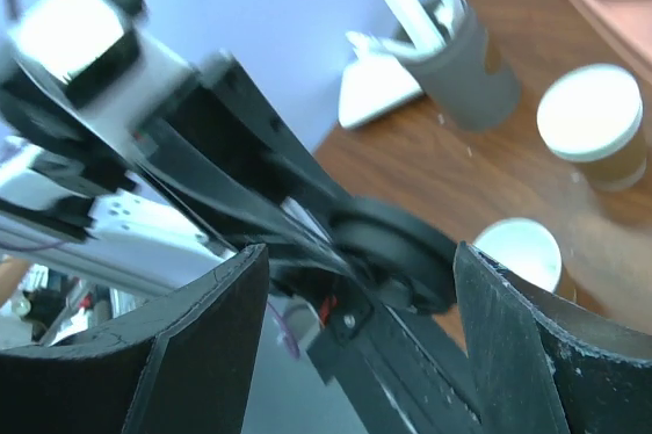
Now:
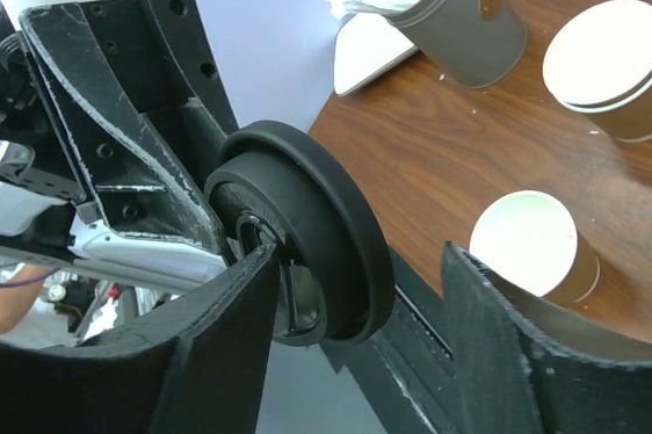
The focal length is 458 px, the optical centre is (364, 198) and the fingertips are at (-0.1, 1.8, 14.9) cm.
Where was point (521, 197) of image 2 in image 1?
[515, 226]
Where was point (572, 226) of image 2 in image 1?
[557, 254]
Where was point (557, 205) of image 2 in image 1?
[546, 236]
